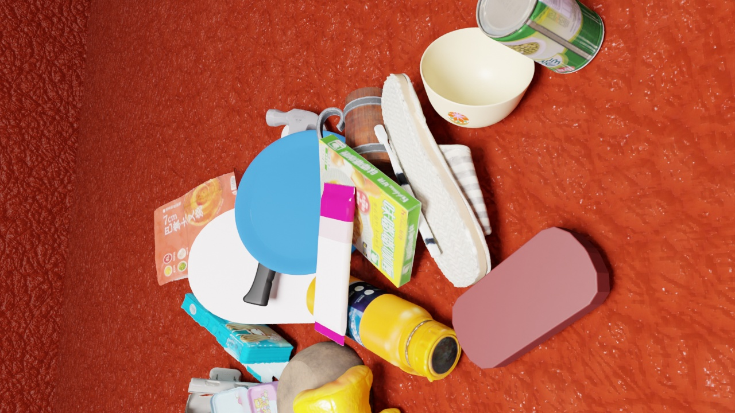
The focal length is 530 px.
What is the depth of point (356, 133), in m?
0.683
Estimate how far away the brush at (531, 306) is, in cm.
52.8
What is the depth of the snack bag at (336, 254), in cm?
66.5
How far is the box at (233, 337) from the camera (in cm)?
91.6
